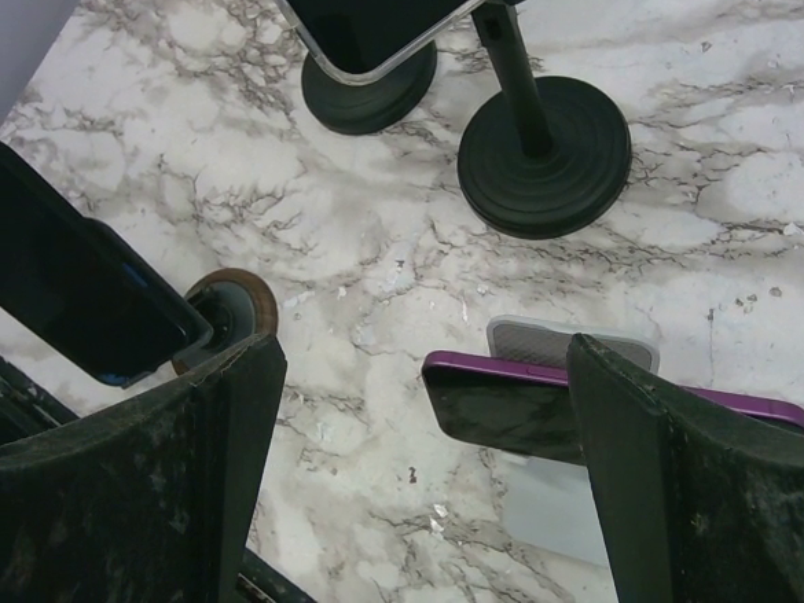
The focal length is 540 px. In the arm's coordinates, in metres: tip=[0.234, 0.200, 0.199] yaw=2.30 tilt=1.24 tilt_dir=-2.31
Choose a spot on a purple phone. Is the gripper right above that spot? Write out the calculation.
Purple phone: pixel (500, 404)
Going straight down, the gripper lands at: (490, 389)
Gap right in the image ≈ 0.002 m
Gap up in the image ≈ -0.004 m
Image right, in the arm's axes = (cos(yaw), sin(yaw)) = (cos(2.30), sin(2.30)) = (-0.666, 0.746)
Image up, in the arm's axes = (-sin(yaw), cos(yaw)) = (-0.746, -0.666)
Move = gap right × image right + gap up × image up = 0.002 × (-0.666, 0.746) + (-0.004) × (-0.746, -0.666) = (0.002, 0.004) m
Goal = tip + move = (0.234, 0.200) + (0.002, 0.004) = (0.236, 0.204) m
Distance to move = √(0.002² + 0.004²) = 0.004 m
Lined up (within 0.02 m)? 0.004 < 0.02, so yes
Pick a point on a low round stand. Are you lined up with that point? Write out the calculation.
Low round stand: pixel (348, 109)
Going straight down, the gripper lands at: (490, 389)
Gap right in the image ≈ -0.117 m
Gap up in the image ≈ 0.226 m
Image right, in the arm's axes = (cos(yaw), sin(yaw)) = (cos(2.30), sin(2.30)) = (-0.666, 0.746)
Image up, in the arm's axes = (-sin(yaw), cos(yaw)) = (-0.746, -0.666)
Move = gap right × image right + gap up × image up = -0.117 × (-0.666, 0.746) + 0.226 × (-0.746, -0.666) = (-0.091, -0.238) m
Goal = tip + move = (0.234, 0.200) + (-0.091, -0.238) = (0.143, -0.038) m
Distance to move = √((-0.091)² + (-0.238)²) = 0.255 m
Lined up (within 0.02 m)? 0.255 ≥ 0.02, so no
